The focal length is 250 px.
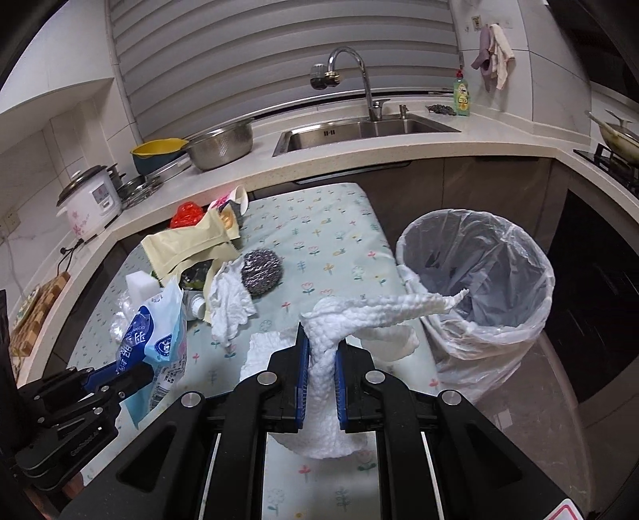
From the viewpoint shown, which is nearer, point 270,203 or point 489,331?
point 489,331

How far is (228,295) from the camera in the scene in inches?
11.37

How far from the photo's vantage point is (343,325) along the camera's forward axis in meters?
0.114

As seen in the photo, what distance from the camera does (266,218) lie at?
0.497 metres

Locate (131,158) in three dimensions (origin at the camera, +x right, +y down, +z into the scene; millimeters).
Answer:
(-989, -577, 910)

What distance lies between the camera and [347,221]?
0.423 meters

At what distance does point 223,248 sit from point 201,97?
99.5 centimetres

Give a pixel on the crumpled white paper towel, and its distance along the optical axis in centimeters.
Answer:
(376,312), 11.8 centimeters

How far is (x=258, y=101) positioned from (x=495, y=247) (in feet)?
3.528

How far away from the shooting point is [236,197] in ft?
1.707

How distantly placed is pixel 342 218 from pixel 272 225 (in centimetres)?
13.3

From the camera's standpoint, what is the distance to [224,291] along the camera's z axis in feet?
0.964

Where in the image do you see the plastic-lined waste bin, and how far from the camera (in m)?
[479, 280], 0.429 m

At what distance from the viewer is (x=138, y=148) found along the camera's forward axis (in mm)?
773

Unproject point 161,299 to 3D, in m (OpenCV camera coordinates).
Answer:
(-0.127, 0.024, 0.166)

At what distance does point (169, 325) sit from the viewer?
15.0 centimetres

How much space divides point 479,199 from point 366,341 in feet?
2.366

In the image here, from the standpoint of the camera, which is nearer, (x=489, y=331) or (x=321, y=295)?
(x=489, y=331)

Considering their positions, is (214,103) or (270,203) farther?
(214,103)
